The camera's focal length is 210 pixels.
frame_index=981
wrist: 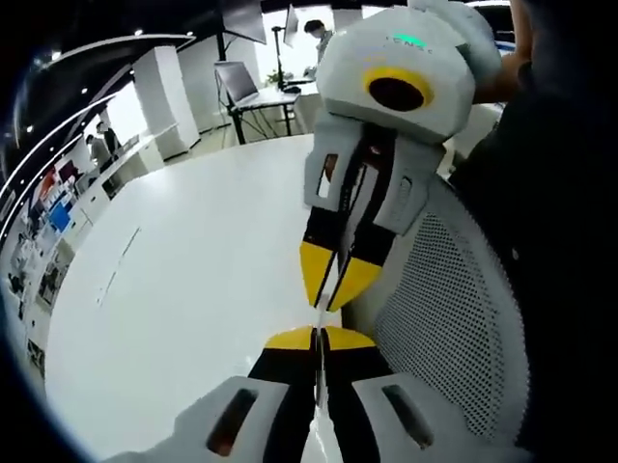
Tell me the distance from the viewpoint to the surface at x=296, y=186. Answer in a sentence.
From the lens, the surface at x=296, y=186 is about 47.0 centimetres away.
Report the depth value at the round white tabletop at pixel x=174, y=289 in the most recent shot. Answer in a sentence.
The camera depth at the round white tabletop at pixel x=174, y=289 in the most recent shot is 30.2 centimetres.
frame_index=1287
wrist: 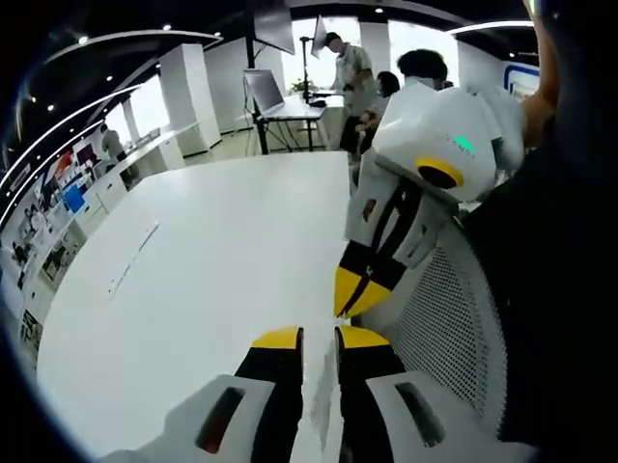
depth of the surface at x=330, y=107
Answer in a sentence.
Along the camera's viewing axis, the surface at x=330, y=107 is 173.5 centimetres out.
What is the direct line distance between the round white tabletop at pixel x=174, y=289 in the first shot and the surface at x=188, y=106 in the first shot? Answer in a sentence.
The estimated distance from the surface at x=188, y=106 in the first shot to the round white tabletop at pixel x=174, y=289 in the first shot is 481.3 centimetres.
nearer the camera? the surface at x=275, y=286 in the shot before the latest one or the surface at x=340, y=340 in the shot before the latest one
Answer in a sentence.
In the depth comparison of the surface at x=275, y=286 in the shot before the latest one and the surface at x=340, y=340 in the shot before the latest one, the closer one is the surface at x=340, y=340 in the shot before the latest one.
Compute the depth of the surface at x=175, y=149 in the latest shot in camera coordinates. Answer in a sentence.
The distance from the camera to the surface at x=175, y=149 in the latest shot is 243.6 centimetres.
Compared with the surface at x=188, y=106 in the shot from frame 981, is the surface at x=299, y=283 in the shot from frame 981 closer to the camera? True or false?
True
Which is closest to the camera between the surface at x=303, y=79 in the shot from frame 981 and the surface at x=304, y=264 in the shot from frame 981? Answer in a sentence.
Depth-wise, of the surface at x=303, y=79 in the shot from frame 981 and the surface at x=304, y=264 in the shot from frame 981, the nearer is the surface at x=304, y=264 in the shot from frame 981.
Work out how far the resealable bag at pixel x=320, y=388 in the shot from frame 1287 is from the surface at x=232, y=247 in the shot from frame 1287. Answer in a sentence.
As the crow flies, the resealable bag at pixel x=320, y=388 in the shot from frame 1287 to the surface at x=232, y=247 in the shot from frame 1287 is 32.3 centimetres.
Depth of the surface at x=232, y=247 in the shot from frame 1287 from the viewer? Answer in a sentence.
The surface at x=232, y=247 in the shot from frame 1287 has a depth from the camera of 41.3 centimetres.
